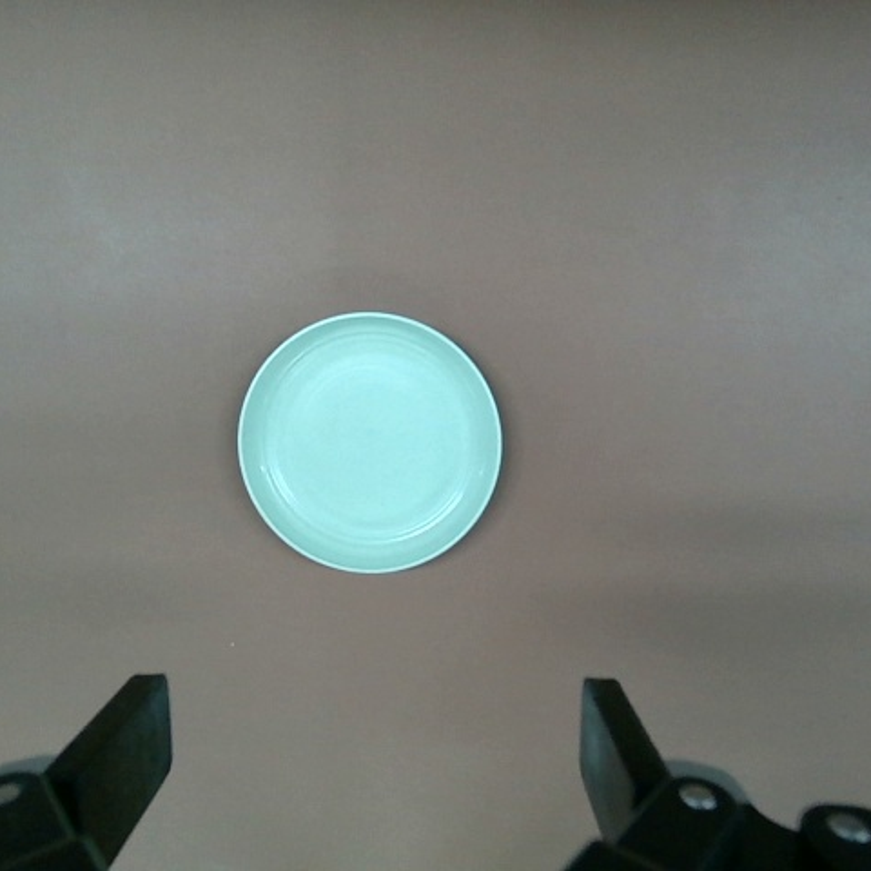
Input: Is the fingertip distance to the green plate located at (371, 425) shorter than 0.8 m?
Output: Yes.
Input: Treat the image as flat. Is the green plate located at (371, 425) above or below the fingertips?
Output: Above.
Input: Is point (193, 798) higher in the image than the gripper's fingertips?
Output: No.
